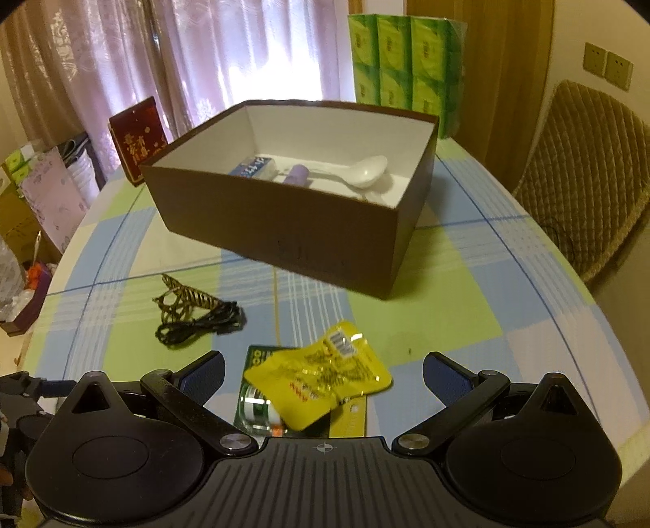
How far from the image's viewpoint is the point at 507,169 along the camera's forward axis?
86.1cm

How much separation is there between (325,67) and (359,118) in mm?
1124

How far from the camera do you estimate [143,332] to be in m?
0.301

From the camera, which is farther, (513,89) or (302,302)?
(513,89)

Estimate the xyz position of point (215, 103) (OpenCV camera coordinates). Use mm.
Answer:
(-551, -894, 1274)

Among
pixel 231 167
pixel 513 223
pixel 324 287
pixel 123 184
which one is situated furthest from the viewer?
pixel 123 184

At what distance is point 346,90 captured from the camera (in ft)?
3.990

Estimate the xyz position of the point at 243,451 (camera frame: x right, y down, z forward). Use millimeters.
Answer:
(-16, 35, 53)

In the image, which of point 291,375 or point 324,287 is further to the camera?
point 324,287

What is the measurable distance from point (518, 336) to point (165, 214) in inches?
18.31

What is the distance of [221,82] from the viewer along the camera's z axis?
1.211 m

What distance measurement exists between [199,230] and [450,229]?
33.1 centimetres

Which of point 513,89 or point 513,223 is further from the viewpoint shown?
point 513,89

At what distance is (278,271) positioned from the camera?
1.140 ft

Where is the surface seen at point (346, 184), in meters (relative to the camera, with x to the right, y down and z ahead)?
(0.033, -0.147, 0.451)

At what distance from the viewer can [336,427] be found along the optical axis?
223 mm

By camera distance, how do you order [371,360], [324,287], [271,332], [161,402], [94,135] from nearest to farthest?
1. [161,402]
2. [371,360]
3. [271,332]
4. [324,287]
5. [94,135]

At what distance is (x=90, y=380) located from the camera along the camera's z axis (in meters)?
0.068

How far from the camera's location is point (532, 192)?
756 millimetres

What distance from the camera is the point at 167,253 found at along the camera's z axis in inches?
15.16

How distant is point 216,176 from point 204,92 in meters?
1.322

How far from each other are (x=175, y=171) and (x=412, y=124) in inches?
12.58

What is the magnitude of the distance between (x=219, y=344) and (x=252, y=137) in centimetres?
40.4
